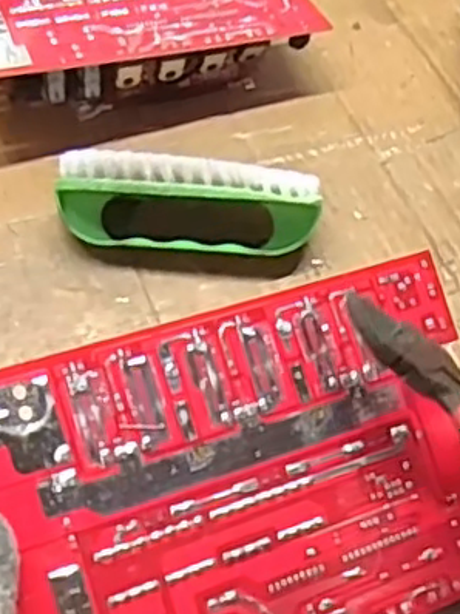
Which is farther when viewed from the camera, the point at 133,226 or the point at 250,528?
the point at 133,226

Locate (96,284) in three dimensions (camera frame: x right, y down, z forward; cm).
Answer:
(-6.4, -1.1, 41.4)

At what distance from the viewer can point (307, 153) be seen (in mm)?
469

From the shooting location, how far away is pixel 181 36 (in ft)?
1.466

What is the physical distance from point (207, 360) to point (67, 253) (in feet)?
0.467

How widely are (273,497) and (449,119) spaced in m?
0.272

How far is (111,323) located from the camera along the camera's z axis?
0.401 meters

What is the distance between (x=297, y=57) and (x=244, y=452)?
0.925 ft

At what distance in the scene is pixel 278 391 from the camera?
1.028 feet

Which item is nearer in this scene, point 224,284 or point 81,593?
point 81,593

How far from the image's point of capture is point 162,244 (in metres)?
0.420

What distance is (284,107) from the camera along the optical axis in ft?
1.609

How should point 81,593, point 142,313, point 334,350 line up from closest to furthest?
1. point 81,593
2. point 334,350
3. point 142,313

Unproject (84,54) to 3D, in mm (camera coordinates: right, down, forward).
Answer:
(-72, -124, 430)

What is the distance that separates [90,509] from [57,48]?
24.9cm

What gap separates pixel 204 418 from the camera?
0.302 meters

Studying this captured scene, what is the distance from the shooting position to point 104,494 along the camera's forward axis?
285 mm

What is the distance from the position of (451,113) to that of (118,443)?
0.300 metres

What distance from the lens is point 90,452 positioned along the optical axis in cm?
28.7

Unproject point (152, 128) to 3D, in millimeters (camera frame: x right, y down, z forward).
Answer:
(-43, -97, 476)

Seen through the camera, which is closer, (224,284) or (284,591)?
(284,591)

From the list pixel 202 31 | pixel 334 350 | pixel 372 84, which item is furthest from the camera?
pixel 372 84

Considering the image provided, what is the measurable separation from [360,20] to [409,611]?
0.356 metres
